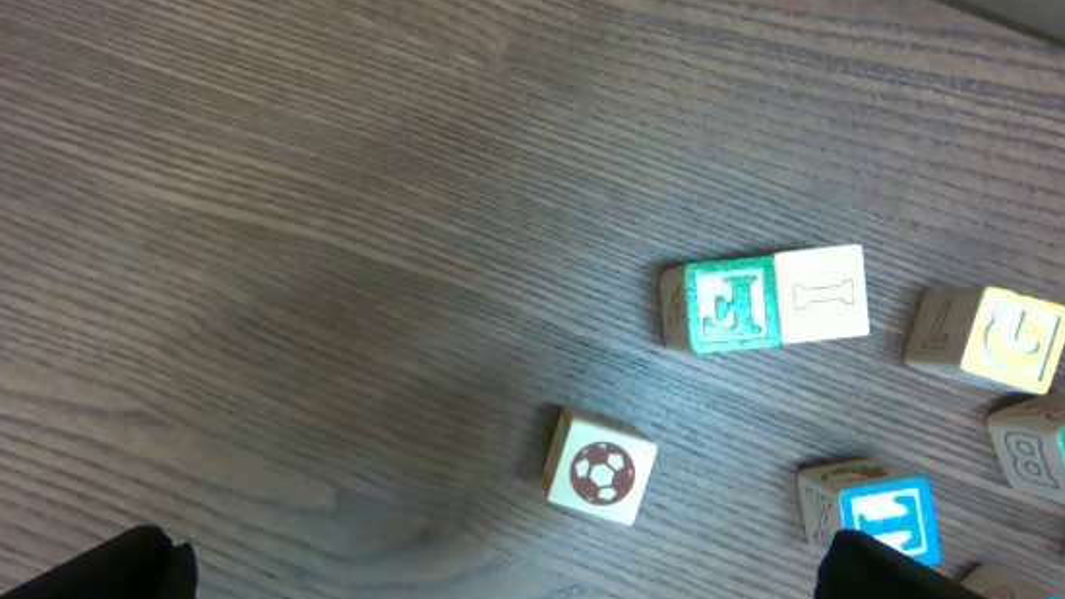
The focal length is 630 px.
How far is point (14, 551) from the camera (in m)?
0.25
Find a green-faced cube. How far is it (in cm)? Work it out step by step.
Pixel: (719, 293)
Opposite edges: (716, 263), (724, 350)
Apparent size = sqrt((724 - 716)^2 + (350 - 263)^2) = 87 px
Actual size: about 2.9 cm
Depth = focal length * actual size / apparent size = 630 * 2.9 / 87 = 21.0 cm
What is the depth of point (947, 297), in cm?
22.4
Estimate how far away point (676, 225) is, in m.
0.24
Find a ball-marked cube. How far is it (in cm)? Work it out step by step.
Pixel: (599, 466)
Opposite edges: (550, 453), (647, 482)
Apparent size = sqrt((647 - 550)^2 + (482 - 453)^2) = 101 px
Actual size: about 3.3 cm
Depth = focal length * actual size / apparent size = 630 * 3.3 / 101 = 20.6 cm
